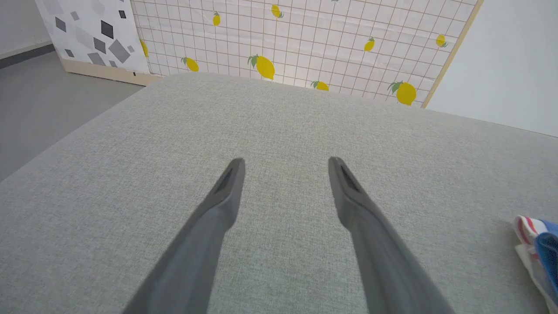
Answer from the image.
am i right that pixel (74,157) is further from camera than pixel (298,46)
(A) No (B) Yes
A
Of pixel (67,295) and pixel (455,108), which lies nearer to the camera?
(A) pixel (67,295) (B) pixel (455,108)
A
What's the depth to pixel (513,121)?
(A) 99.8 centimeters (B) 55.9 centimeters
A
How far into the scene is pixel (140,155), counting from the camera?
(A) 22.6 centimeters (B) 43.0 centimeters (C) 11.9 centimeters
A
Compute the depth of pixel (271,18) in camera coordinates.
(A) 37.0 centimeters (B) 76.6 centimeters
B
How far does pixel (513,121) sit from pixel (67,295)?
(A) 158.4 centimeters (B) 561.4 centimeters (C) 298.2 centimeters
A
